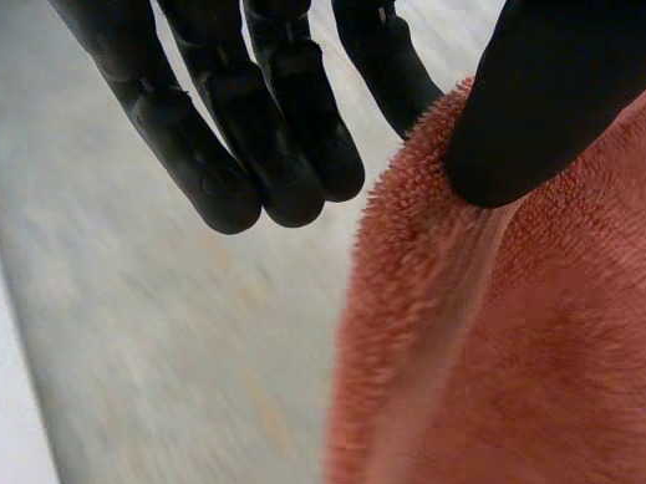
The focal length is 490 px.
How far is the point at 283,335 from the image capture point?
0.441 meters

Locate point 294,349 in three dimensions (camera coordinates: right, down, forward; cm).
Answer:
(-2.5, 9.5, 43.5)

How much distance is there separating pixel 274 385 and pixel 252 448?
56 mm

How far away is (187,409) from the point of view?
0.453 meters

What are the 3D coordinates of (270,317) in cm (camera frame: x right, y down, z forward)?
(-4.7, 6.9, 44.8)

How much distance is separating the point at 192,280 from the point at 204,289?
0.054 ft

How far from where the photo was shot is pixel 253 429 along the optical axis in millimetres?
430

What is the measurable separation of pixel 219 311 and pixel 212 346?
3.2 cm

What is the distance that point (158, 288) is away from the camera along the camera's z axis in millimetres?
490

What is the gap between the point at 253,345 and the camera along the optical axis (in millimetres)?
447

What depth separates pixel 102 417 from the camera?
0.476m

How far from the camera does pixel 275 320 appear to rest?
0.446m

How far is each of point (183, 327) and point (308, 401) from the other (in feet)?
0.462

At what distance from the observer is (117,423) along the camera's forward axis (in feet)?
1.543

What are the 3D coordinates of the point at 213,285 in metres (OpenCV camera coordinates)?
(-0.104, 0.042, 0.473)

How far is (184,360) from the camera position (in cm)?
46.4

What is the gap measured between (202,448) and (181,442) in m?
0.022
